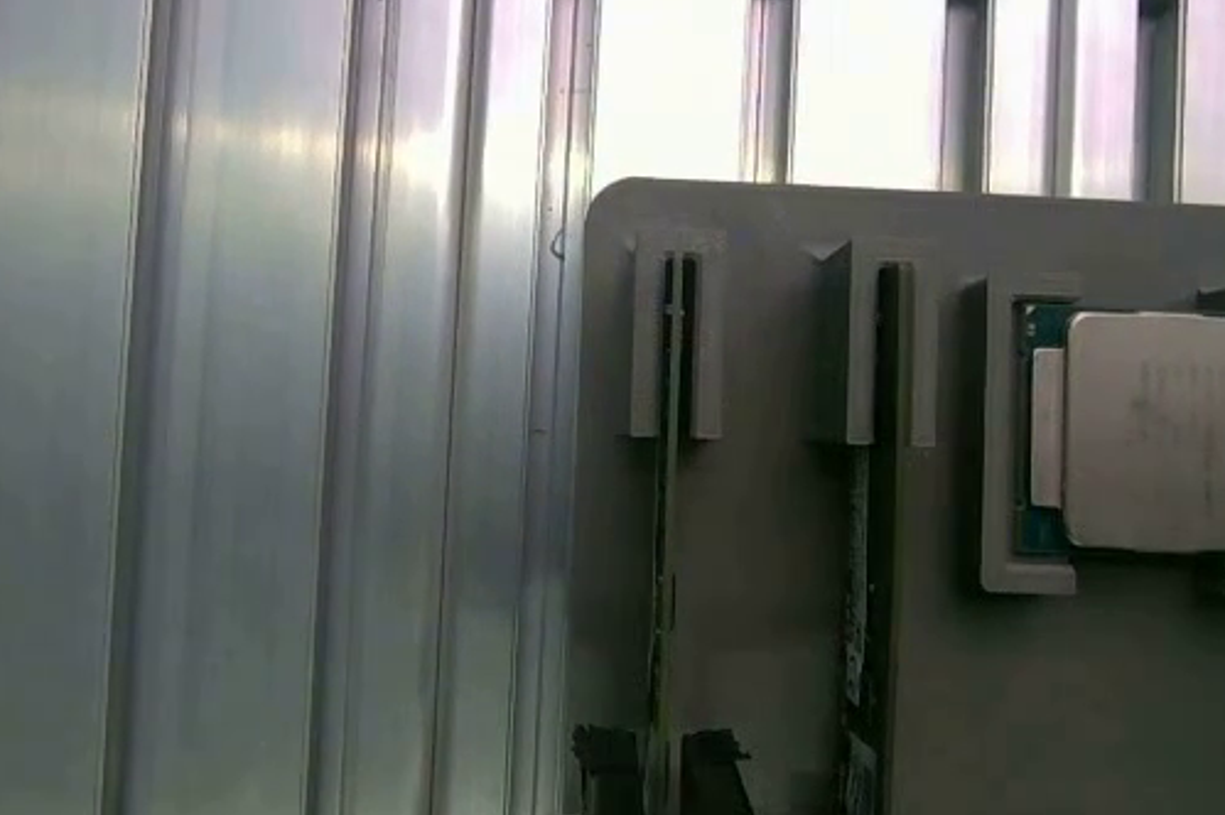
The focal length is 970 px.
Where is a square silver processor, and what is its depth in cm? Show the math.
Pixel: (1167, 443)
Opposite edges: (1168, 315), (1168, 551)
Span in the image = 551 − 315 = 236 px
Actual span ≈ 4.2 cm
Distance = focal length × actual span ÷ span in the image = 970 × 4.2 ÷ 236 = 17.3 cm
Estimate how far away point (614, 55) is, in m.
0.193
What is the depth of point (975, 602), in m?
0.183
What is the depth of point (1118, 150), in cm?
19.5
